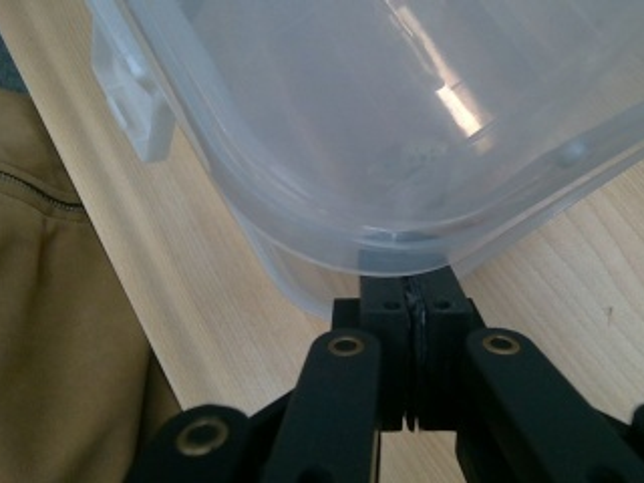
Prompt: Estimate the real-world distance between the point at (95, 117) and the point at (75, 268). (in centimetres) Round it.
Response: It comes to 10cm.

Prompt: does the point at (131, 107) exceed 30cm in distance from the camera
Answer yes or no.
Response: no

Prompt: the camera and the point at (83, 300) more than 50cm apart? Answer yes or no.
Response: no

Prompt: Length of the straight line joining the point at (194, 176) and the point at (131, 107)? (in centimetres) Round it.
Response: Looks like 6cm.

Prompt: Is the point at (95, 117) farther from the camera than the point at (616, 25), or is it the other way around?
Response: The more distant is the point at (95, 117).

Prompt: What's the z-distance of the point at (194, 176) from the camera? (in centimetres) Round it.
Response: I'd say 27cm.

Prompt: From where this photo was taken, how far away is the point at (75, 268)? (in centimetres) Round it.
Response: Roughly 28cm.

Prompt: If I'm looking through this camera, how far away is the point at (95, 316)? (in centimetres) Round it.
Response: Approximately 27cm.

